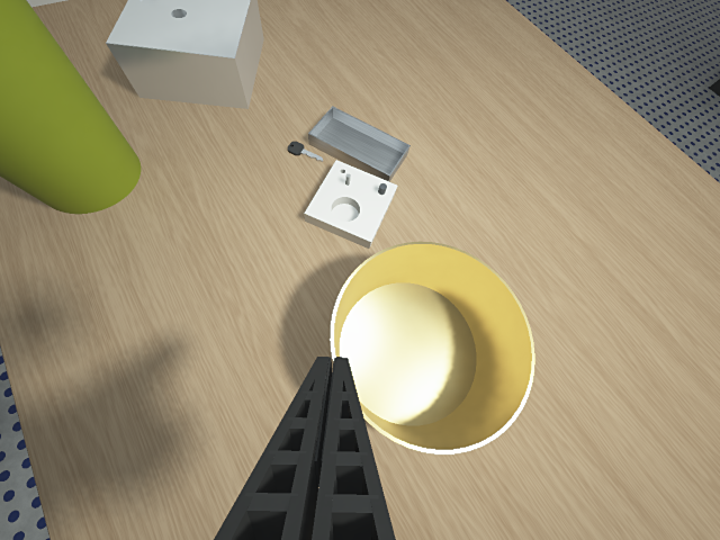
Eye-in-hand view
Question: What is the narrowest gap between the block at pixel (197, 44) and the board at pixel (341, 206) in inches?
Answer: 6.0 inches

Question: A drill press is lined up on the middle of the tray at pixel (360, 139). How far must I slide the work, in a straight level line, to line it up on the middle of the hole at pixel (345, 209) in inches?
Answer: 4.2 inches

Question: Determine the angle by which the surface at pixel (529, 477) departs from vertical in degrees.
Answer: 90°

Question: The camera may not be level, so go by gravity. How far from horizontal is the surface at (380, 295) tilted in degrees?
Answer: 1°

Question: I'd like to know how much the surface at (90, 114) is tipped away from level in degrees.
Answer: 87°

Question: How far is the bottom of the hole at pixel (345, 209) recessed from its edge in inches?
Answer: 0.6 inches

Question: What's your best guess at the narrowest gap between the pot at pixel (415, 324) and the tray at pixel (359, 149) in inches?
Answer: 5.1 inches

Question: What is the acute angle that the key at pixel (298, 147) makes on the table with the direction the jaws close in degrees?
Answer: 25°

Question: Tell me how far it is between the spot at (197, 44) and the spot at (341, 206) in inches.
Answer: 9.9 inches

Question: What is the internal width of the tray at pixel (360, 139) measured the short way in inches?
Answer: 2.2 inches

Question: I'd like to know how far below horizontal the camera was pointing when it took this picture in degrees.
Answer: 67°

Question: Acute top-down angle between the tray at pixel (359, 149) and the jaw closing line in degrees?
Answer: 28°

